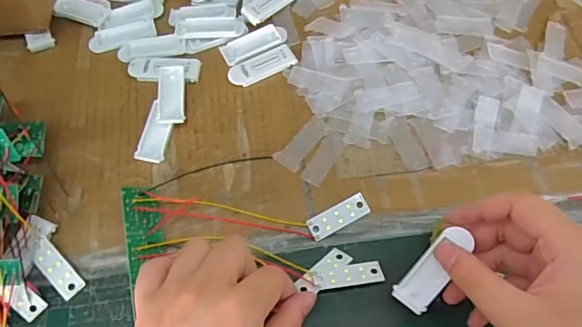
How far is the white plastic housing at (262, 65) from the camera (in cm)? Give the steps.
Edge pixels: (229, 81), (293, 53)
Physical size ~ 5.8 cm
Apparent size = sqrt((293 - 229)**2 + (81 - 53)**2) = 70 px
Focal length ~ 450 px
Depth = focal length * physical size / apparent size = 450 * 5.8 / 70 = 37.3 cm
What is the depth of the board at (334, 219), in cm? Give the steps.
Edge pixels: (309, 232), (366, 201)
Physical size ~ 4.6 cm
Apparent size = sqrt((366 - 309)**2 + (232 - 201)**2) = 65 px
Depth = focal length * physical size / apparent size = 450 * 4.6 / 65 = 31.8 cm
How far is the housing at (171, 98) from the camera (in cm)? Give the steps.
Edge pixels: (170, 66), (171, 124)
Physical size ~ 4.6 cm
Apparent size = sqrt((171 - 170)**2 + (124 - 66)**2) = 58 px
Depth = focal length * physical size / apparent size = 450 * 4.6 / 58 = 35.7 cm
